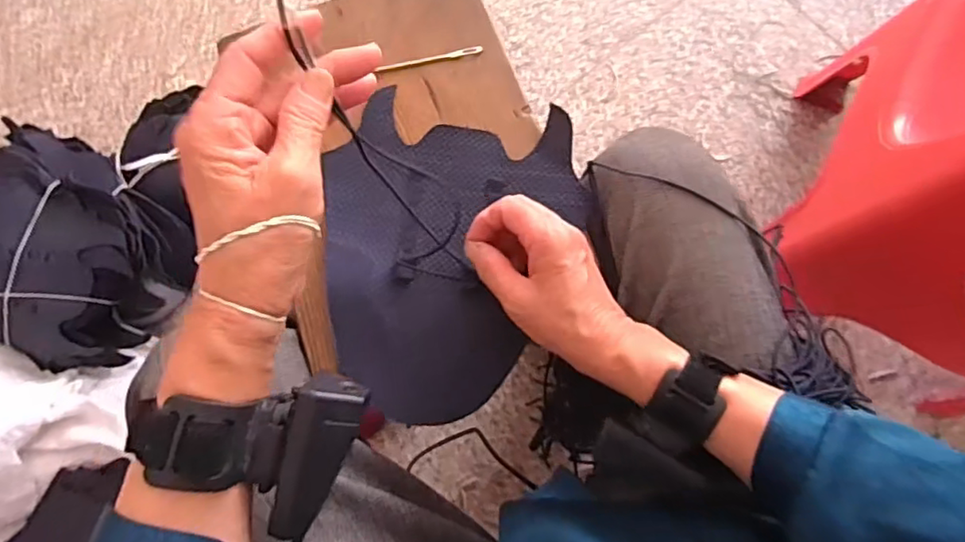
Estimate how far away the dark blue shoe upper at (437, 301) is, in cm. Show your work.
Edge pixels: (393, 85), (393, 421)
Actual size ~ 25.5 cm
Size in the image = 421 - 85 = 336 px
Focal length ~ 600 px
Depth = focal length * actual size / size in the image = 600 * 25.5 / 336 = 45.5 cm
